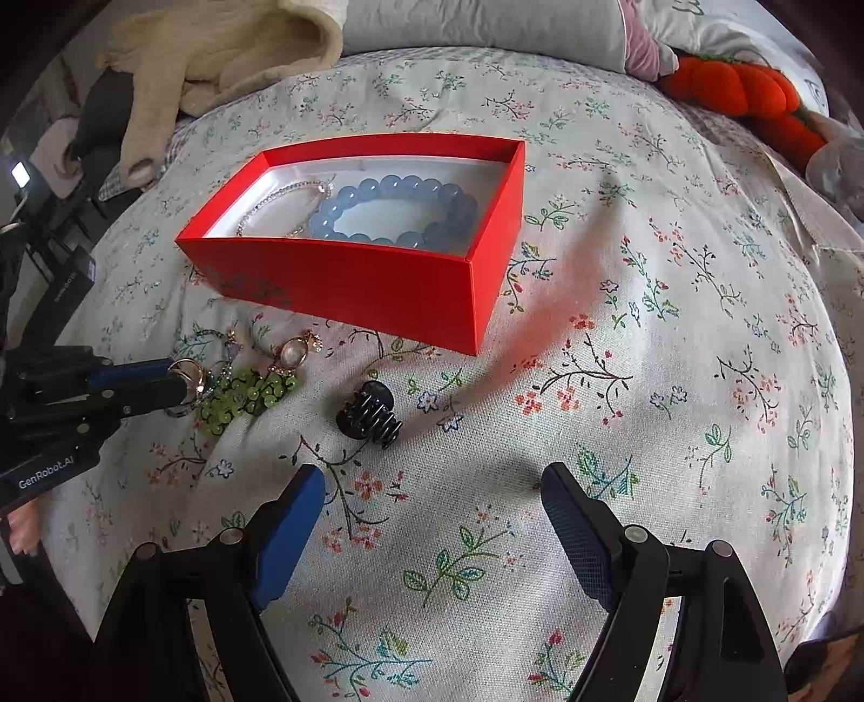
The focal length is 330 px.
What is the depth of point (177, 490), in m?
0.129
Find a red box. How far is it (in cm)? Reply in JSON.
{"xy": [367, 286], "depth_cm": 12.1}
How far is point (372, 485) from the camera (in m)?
0.121
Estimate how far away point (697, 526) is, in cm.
10.0
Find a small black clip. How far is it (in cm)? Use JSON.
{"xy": [367, 418], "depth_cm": 12.1}
